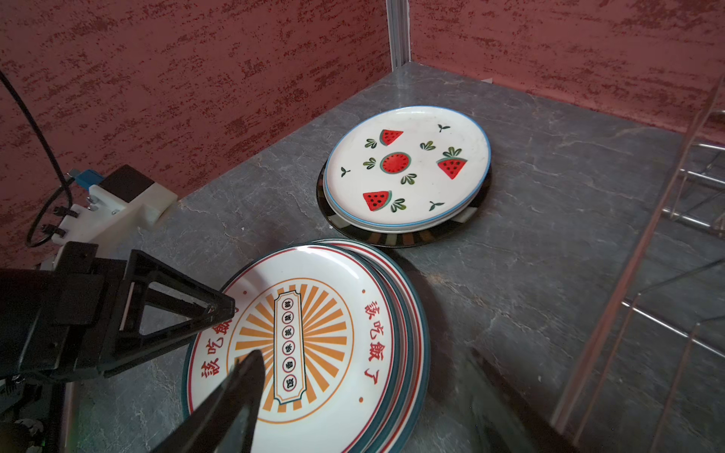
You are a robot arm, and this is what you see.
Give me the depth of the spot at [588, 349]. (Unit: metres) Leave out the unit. 0.203
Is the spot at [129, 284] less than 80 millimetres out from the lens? no
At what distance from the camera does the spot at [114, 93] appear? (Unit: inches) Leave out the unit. 14.6
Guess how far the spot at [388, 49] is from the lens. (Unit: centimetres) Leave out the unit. 61.4
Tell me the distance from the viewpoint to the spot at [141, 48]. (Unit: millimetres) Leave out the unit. 365
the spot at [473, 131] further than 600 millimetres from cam no
